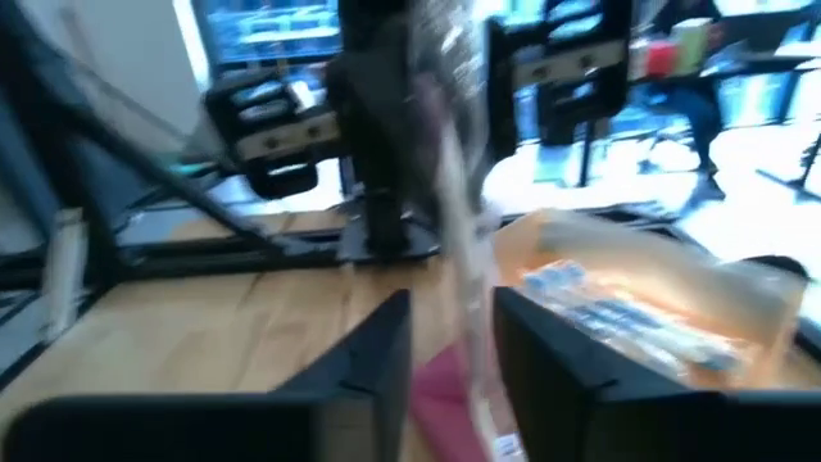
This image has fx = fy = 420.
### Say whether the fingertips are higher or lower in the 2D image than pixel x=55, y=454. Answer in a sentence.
In the 2D image, the fingertips appear higher than pixel x=55, y=454.

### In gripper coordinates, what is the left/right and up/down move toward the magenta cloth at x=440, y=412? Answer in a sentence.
The alignment correction needed for the magenta cloth at x=440, y=412 in the gripper's frame is 0.6 centimeters to the right and 18.7 centimeters down.

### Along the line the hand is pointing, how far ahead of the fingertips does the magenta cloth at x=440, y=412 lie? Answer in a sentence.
Depth-wise, along the approach, the magenta cloth at x=440, y=412 lies in front of the fingers by 15.2 centimeters.

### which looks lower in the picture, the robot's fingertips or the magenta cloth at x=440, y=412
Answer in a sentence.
The magenta cloth at x=440, y=412 is lower in the picture.

